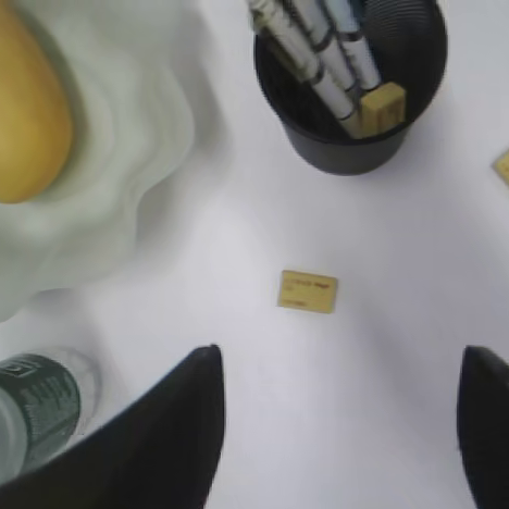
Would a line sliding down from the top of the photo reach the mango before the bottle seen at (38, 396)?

yes

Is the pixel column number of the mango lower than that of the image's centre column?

yes

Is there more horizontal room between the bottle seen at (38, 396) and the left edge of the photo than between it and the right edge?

no

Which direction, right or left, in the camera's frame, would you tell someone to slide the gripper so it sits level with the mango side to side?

left

